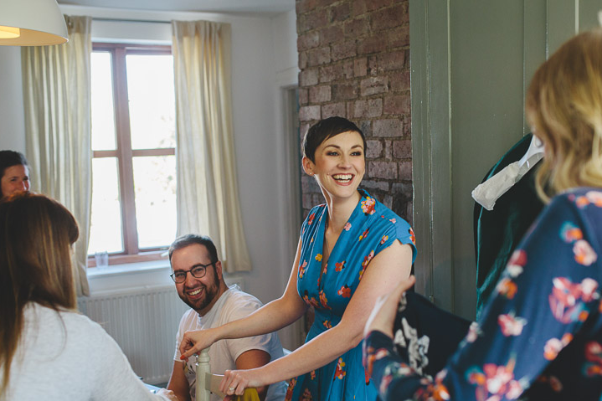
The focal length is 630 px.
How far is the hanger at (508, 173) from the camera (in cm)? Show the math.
Endpoints: (540, 141), (478, 204)
Physical size ~ 21.1 cm
Size in pixels = sqrt((540 - 478)**2 + (204 - 141)**2) = 88 px
Distance = focal length * physical size / size in pixels = 630 * 21.1 / 88 = 151.1 cm
